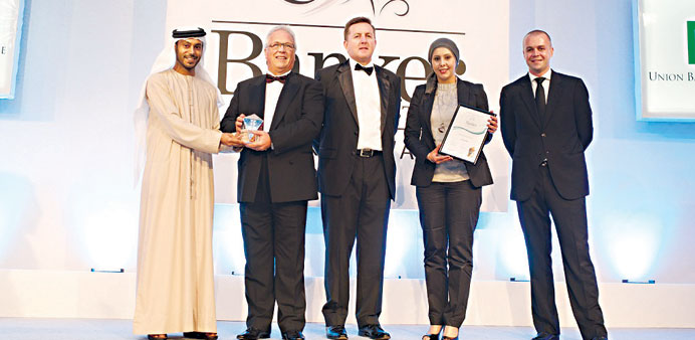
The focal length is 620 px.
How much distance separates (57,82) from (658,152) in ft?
16.1

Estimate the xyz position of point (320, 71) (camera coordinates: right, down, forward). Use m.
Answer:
(-0.16, -0.59, 3.77)

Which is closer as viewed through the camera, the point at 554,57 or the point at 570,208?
the point at 570,208

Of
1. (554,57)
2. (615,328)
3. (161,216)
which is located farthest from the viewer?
(554,57)

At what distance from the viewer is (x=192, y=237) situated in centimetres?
334

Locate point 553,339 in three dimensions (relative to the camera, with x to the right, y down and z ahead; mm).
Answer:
(1191, 977, 3596)

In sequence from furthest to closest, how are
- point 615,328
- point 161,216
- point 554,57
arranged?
point 554,57, point 615,328, point 161,216

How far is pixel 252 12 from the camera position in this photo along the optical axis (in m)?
4.87

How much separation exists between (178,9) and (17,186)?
1852 mm

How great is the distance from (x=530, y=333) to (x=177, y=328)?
87.6 inches

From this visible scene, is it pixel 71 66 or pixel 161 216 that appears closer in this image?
pixel 161 216

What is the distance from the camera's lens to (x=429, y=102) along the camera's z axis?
3.62 meters

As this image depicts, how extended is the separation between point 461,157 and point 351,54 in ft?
2.99

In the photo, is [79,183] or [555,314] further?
[79,183]

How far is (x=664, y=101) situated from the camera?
16.5ft

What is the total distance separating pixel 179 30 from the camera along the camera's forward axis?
11.0ft

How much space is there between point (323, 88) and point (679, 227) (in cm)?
336

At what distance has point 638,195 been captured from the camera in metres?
5.14

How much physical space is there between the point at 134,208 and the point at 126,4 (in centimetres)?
163

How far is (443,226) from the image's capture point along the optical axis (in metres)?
3.51

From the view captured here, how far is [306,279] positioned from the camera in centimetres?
439

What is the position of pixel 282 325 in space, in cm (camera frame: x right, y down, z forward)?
(-35, 85, 340)

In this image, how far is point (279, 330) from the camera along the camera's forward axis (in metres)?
3.75
